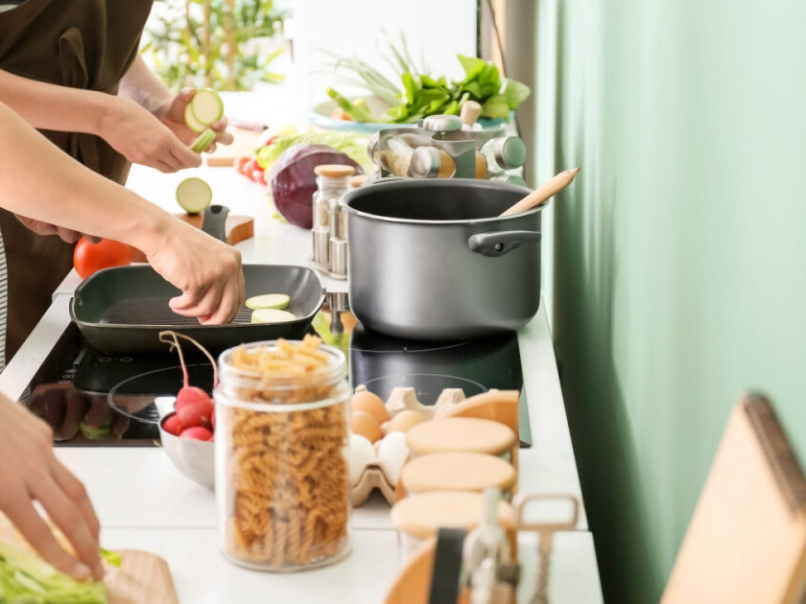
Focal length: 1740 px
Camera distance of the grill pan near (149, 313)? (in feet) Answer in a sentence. From the lens, the grill pan near (149, 313) is about 6.8 feet away.
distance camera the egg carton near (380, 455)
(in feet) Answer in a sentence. From the look of it, the egg carton near (380, 455) is 5.2 feet from the camera.
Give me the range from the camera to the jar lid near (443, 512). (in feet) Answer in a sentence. The distance from the camera to the jar lid near (443, 512) is 4.3 feet.
